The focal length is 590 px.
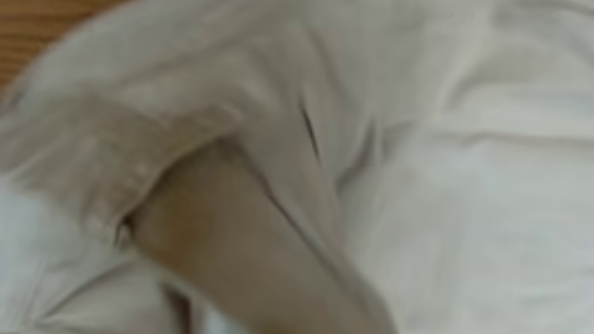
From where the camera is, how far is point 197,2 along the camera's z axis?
335 millimetres

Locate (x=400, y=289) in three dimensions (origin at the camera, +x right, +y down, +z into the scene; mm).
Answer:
(61, 72, 338)

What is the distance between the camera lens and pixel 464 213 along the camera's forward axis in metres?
0.33

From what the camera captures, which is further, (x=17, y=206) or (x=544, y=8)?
(x=17, y=206)

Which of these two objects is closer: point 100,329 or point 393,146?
point 393,146

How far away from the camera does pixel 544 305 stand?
335 millimetres

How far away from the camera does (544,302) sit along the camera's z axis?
33.5 centimetres

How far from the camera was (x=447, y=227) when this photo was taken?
33.5 centimetres

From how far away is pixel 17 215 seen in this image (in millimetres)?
346

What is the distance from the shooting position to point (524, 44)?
0.32 metres

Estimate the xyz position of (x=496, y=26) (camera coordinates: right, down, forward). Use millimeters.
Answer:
(110, -77, 324)

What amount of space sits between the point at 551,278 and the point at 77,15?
1.029 ft

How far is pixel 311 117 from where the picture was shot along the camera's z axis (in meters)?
0.33

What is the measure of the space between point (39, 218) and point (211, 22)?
149 mm

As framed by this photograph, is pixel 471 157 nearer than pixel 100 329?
Yes

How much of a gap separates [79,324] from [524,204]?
272 mm

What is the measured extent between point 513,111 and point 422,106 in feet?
0.17

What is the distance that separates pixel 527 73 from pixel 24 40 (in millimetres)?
289

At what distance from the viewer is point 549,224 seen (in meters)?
0.33

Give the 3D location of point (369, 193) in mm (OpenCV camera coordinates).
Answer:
(41, 15, 331)

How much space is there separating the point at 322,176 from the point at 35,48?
0.18 meters
